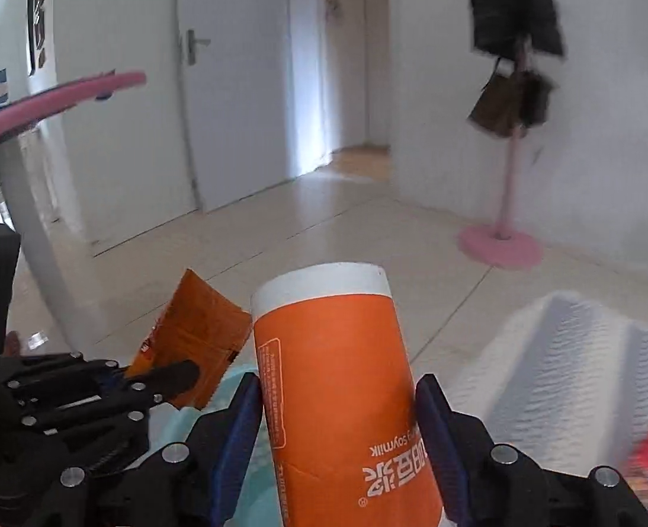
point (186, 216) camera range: 193.3 cm
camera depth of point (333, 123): 291.5 cm
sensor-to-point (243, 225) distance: 174.1 cm
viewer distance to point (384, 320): 11.6 cm
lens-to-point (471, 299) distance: 111.0 cm
